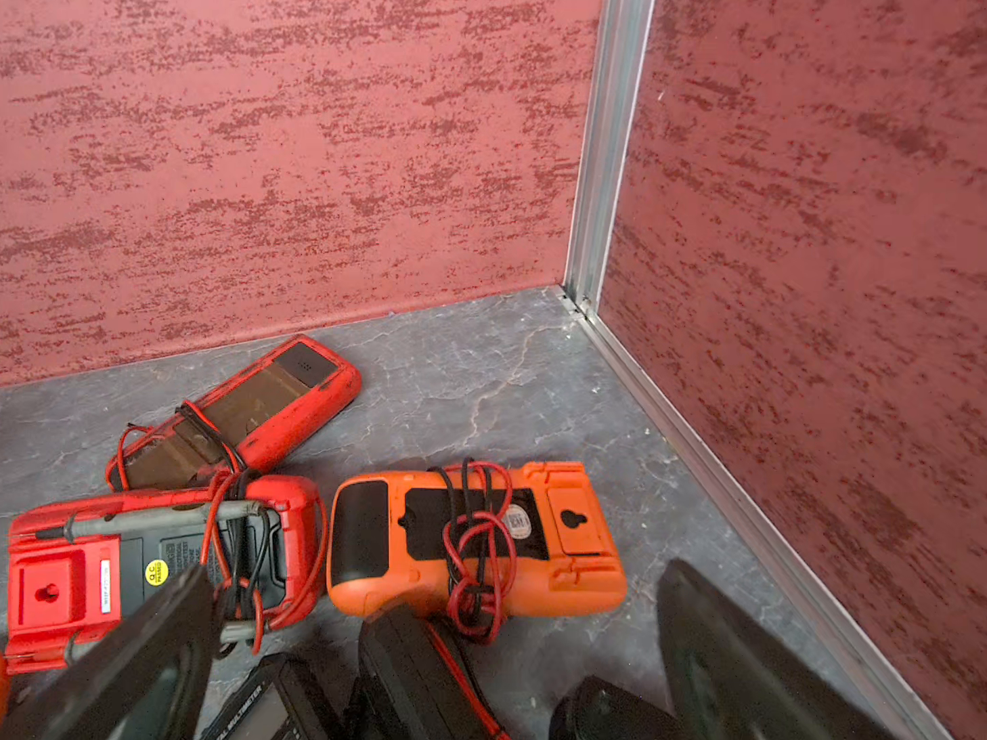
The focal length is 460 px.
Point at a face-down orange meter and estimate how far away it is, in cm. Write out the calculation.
Position in the image: (392, 510)
Opposite edges: (330, 539), (612, 539)
Size in pixels = 612 - 330 = 282 px
Real size ≈ 16.8 cm
Depth = focal length × real size / size in pixels = 460 × 16.8 / 282 = 27.4 cm
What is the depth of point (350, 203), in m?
0.463
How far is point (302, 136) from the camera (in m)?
0.418
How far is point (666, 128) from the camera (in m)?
0.402
